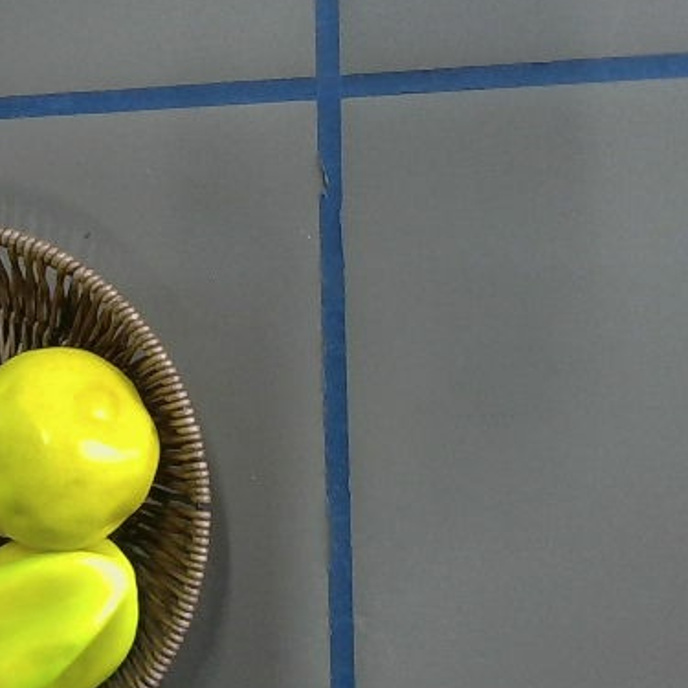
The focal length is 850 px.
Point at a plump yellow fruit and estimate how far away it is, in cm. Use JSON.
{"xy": [59, 435], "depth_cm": 30.0}
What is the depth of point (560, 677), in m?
0.35
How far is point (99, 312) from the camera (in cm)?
34.2
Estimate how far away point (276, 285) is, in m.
0.37
